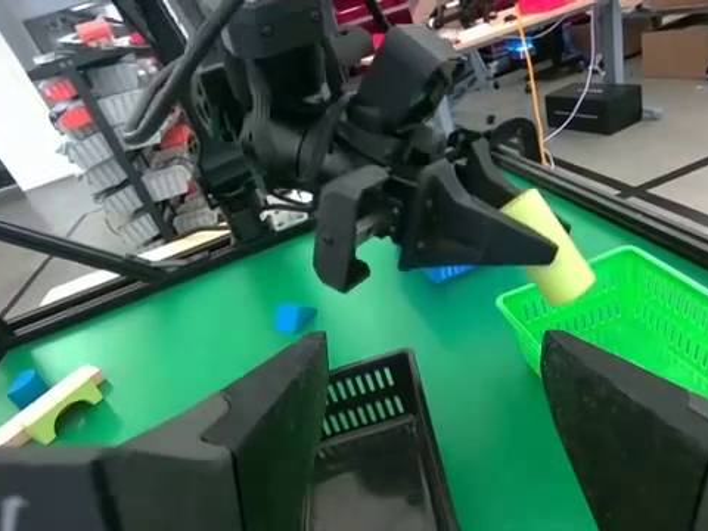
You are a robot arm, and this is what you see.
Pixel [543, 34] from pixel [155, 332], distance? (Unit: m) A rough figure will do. 3.65 m.
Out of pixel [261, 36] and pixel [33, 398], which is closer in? Pixel [261, 36].
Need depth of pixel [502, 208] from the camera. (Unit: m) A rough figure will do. 0.26 m.
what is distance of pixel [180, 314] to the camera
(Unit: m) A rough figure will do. 0.58 m.
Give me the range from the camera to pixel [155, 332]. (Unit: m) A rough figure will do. 0.56 m.
